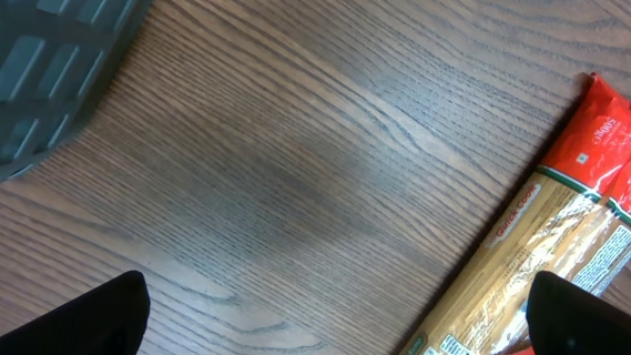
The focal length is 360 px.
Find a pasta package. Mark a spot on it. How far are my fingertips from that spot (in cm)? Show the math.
Where the fingertips would meet: pixel (329, 291), depth ≈ 9.5 cm
Pasta package: pixel (603, 186), depth ≈ 21.7 cm
Forward = object depth - fingertip depth = 21.7 - 9.5 = 12.2 cm
Right of the fingertips ≈ 16.6 cm
Down from the fingertips ≈ -2.0 cm
Straight-line distance = sqrt(forward^2 + right^2 + down^2) = sqrt(12.2^2 + 16.6^2 + (-2.0)^2) = 20.7 cm
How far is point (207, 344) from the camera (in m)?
0.25
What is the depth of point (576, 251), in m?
0.22
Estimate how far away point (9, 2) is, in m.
0.14
